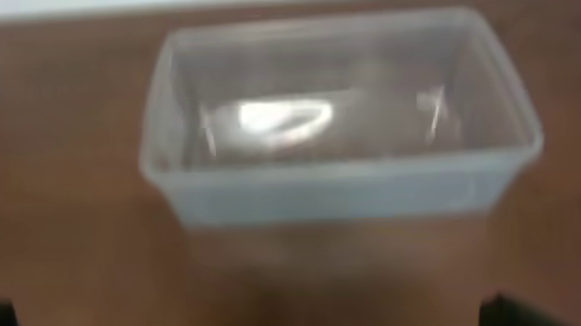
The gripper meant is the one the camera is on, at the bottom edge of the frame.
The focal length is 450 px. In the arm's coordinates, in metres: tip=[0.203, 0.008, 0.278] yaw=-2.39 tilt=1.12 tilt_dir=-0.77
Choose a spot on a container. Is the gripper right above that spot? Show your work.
Container: pixel (354, 116)
Spot straight below the gripper: below the picture
Error right in the picture: about 0.075 m
Error up in the picture: about 0.319 m
Picture right, in the arm's axes = (cos(yaw), sin(yaw)) = (cos(-2.39), sin(-2.39)) = (-0.731, -0.683)
Picture up, in the arm's axes = (-sin(yaw), cos(yaw)) = (0.683, -0.731)
Move = error right * picture right + error up * picture up = 0.075 * (-0.731, -0.683) + 0.319 * (0.683, -0.731) = (0.163, -0.284) m
New position = tip + move = (0.203, 0.008) + (0.163, -0.284) = (0.366, -0.276) m
Distance to move = sqrt(0.163^2 + (-0.284)^2) = 0.327 m
Lined up (within 0.02 m)? 0.327 >= 0.02, so no
